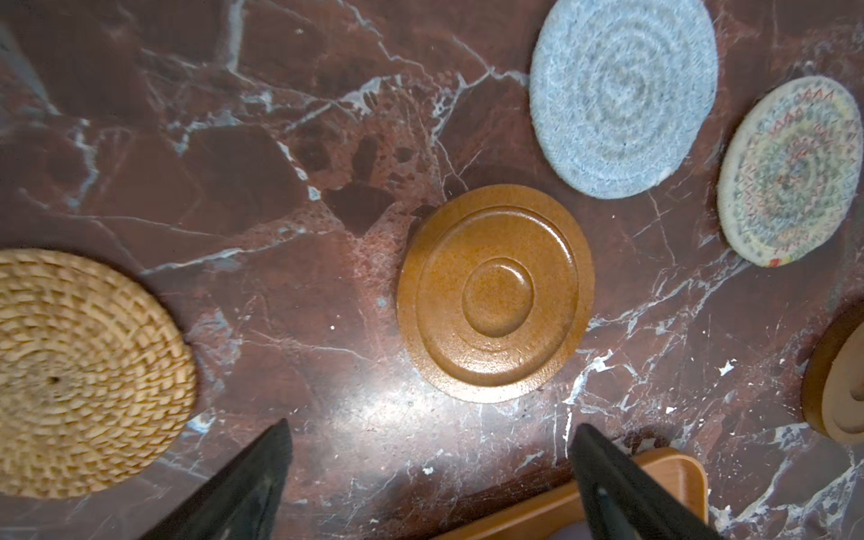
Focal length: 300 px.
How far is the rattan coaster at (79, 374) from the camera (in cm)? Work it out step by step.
True size ≈ 10.2 cm
Edges: (98, 262), (98, 491)
Apparent size = 491 - 262 = 229 px
Distance = focal length × true size / apparent size = 300 × 10.2 / 229 = 13.4 cm
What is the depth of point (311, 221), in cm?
14.1
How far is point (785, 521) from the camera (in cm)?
26.1
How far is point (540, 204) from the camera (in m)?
0.153
